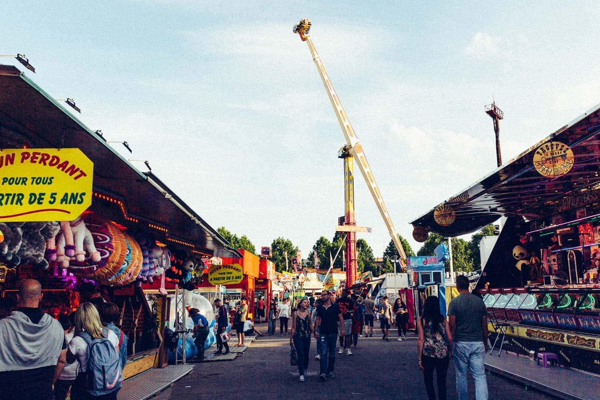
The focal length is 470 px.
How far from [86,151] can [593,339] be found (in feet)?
30.3

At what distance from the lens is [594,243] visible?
42.1 feet

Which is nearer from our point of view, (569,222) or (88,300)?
(88,300)

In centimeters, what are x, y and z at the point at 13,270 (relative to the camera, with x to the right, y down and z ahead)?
(-517, 128, 856)

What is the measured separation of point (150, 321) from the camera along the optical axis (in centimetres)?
1312

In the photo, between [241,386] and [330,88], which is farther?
[330,88]

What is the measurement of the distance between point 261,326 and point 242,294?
2.67 metres

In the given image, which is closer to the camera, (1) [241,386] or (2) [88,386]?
(2) [88,386]

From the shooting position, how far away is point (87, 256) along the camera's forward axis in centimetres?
700

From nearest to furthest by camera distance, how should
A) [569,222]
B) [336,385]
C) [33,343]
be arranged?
[33,343]
[336,385]
[569,222]

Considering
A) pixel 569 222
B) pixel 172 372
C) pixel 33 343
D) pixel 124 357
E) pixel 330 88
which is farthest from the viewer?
pixel 330 88

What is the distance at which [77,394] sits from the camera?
4.35 meters

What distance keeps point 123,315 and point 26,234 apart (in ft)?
24.2

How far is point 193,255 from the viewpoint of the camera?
1598cm

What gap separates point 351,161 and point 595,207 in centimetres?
5569

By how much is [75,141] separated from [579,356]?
31.9 feet

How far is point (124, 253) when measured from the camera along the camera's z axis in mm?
7781

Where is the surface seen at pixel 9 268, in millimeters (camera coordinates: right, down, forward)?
(-5073, 1198, 8288)

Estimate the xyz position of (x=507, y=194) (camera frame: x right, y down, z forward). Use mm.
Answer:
(5661, -158, 12547)

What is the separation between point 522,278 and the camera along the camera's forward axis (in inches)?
634

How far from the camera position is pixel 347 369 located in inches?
440

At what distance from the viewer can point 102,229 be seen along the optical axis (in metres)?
7.35

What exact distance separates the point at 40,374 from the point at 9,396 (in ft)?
0.89
